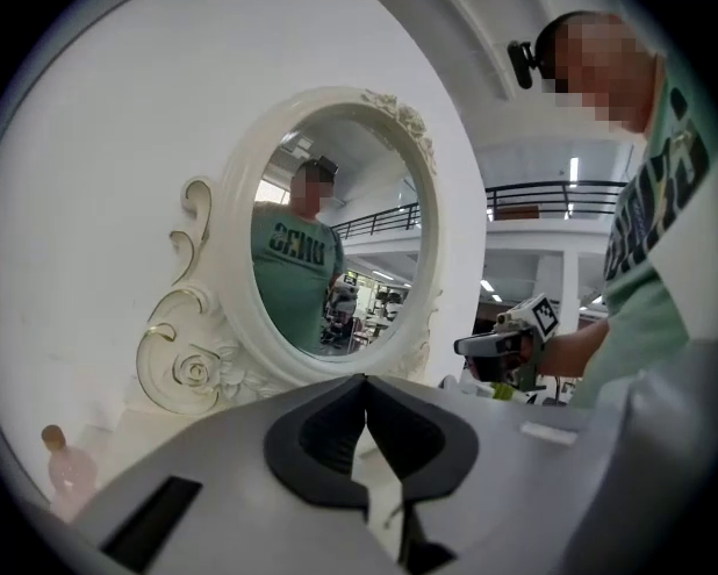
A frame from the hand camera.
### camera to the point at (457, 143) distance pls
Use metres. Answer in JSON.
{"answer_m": 0.642}

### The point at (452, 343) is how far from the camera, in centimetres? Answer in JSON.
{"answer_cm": 75.7}

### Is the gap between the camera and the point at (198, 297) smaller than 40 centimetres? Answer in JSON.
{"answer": true}

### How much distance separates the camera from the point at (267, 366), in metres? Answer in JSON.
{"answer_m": 0.224}

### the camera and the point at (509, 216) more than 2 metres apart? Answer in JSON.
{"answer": true}

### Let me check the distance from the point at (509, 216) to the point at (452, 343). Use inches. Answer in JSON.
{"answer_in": 125.2}

